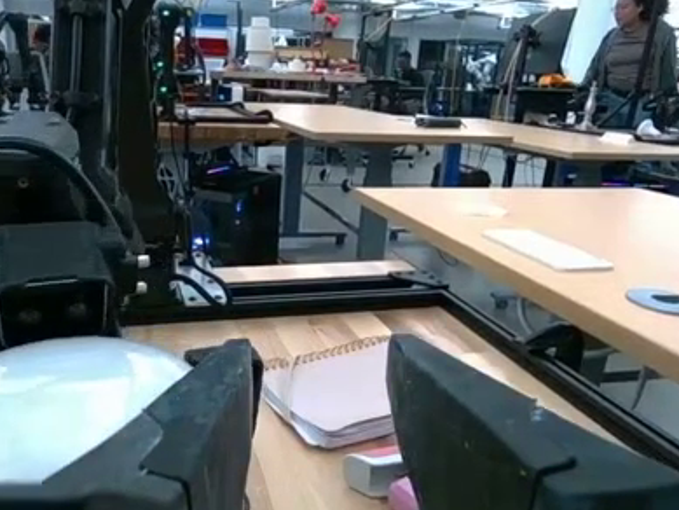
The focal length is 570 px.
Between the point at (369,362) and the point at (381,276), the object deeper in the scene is the point at (381,276).
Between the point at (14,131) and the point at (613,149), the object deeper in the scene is the point at (613,149).
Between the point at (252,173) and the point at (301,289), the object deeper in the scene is the point at (252,173).
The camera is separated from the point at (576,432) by 3 inches.
